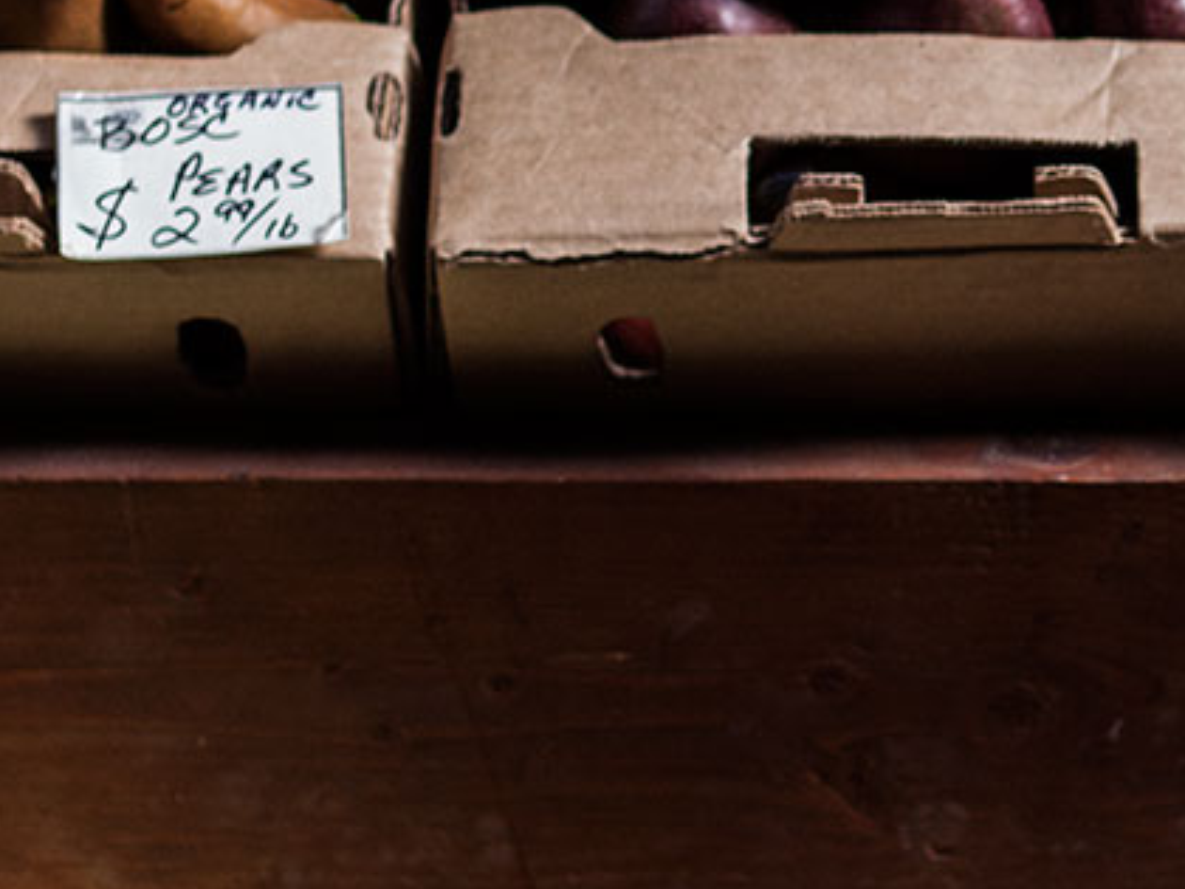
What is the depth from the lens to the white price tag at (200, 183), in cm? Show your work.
Edge pixels: (56, 178), (345, 169)
Real size parallel to the image plane ~ 12.6 cm
Size in the image = sqrt((345 - 56)**2 + (178 - 169)**2) = 289 px
Focal length ~ 3140 px
Depth = focal length * real size / size in the image = 3140 * 12.6 / 289 = 136.9 cm
